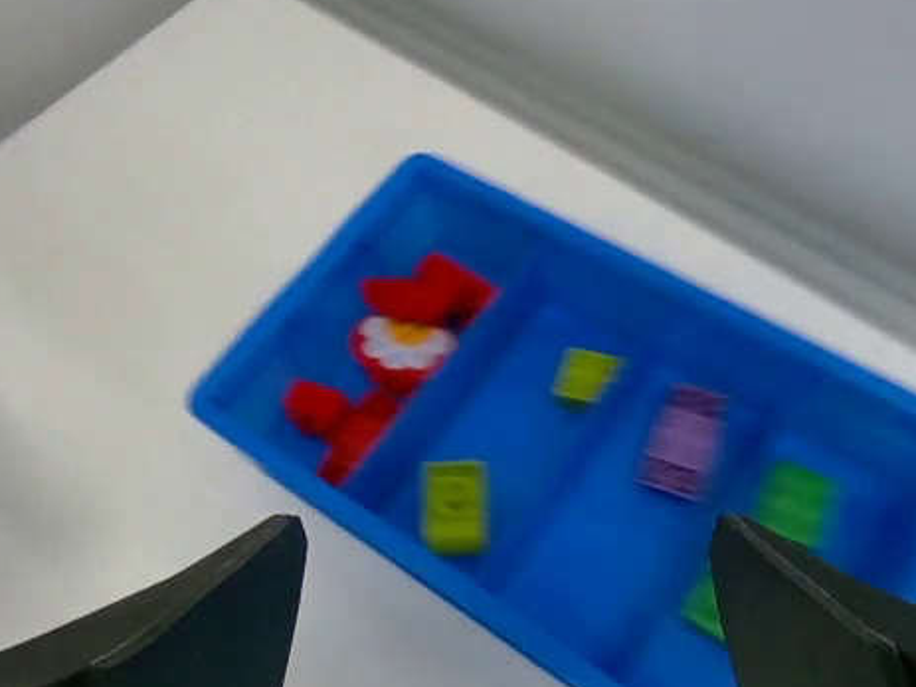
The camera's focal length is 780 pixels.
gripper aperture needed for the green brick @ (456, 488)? 3.5cm.
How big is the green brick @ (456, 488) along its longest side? 5.0cm.
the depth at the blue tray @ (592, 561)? 42.0cm.
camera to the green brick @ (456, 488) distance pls 42.4cm.
